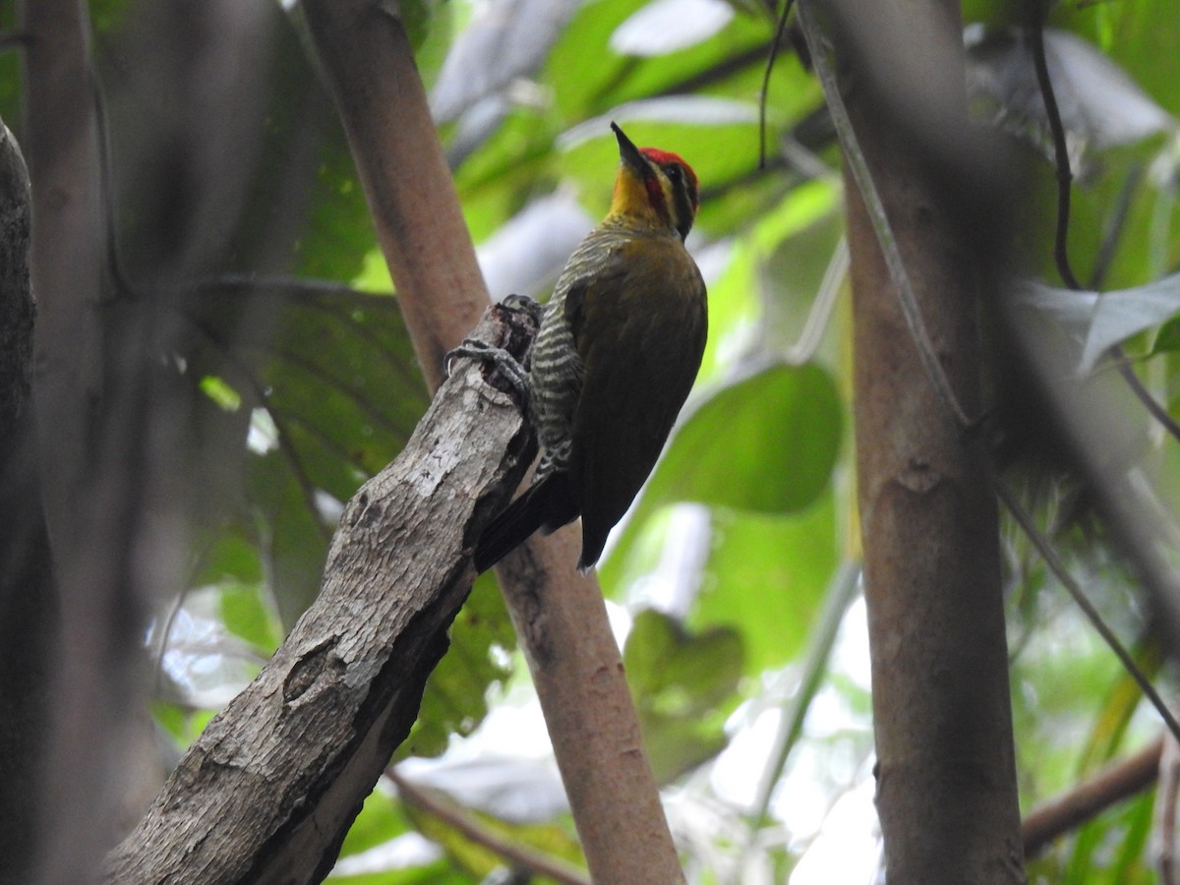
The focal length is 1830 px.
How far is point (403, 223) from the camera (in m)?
0.61
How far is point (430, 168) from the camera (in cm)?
61.0
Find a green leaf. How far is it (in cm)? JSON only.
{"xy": [755, 444], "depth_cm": 80.4}
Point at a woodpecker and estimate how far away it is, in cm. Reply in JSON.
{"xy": [613, 356], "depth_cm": 65.9}
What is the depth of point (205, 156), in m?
0.55
